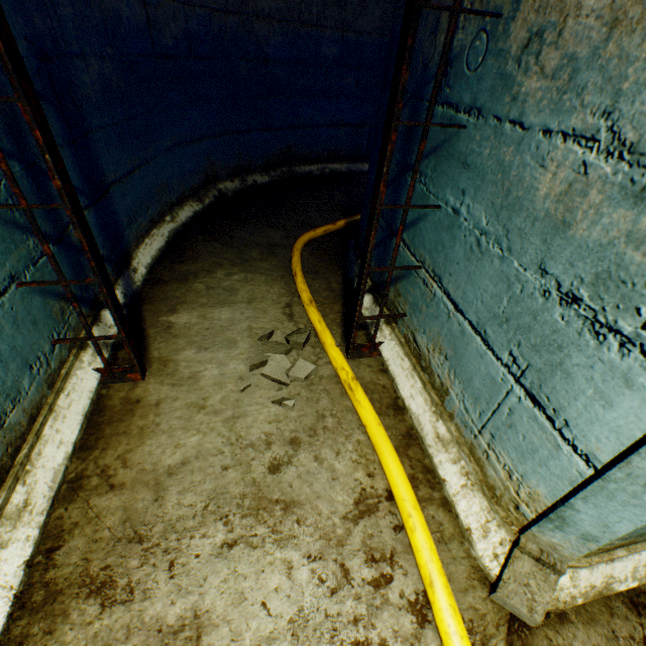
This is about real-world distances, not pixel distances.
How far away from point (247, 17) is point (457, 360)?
12.7 feet

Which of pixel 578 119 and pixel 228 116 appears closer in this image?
pixel 578 119

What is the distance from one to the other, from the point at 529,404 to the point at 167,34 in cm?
351

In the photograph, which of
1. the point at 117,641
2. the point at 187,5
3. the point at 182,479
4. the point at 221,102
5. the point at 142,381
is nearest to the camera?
the point at 117,641

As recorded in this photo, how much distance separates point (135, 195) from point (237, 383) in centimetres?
173

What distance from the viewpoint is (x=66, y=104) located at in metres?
1.65

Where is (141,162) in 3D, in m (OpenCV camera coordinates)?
(-1.39, -1.24, 2.49)

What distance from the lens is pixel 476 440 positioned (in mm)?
1281

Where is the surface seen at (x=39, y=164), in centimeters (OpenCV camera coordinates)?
(-126, -71, 143)

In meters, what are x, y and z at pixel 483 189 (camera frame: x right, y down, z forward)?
(0.57, -0.47, 1.14)

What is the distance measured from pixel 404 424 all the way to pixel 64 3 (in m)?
2.74

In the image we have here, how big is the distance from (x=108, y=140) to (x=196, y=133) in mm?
1304

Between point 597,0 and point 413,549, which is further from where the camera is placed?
point 413,549

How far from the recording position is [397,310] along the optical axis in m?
1.90

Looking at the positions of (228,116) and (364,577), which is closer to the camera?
(364,577)

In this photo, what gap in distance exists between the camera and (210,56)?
9.93 ft

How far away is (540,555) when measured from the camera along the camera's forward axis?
3.45 ft

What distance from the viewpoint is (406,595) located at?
1100 mm

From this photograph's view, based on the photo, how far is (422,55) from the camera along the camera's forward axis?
1.45 metres

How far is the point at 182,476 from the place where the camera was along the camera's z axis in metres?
1.33

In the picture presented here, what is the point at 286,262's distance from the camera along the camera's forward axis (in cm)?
272

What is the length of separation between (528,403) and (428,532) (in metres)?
0.60

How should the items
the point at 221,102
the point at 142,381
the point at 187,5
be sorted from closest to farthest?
the point at 142,381
the point at 187,5
the point at 221,102
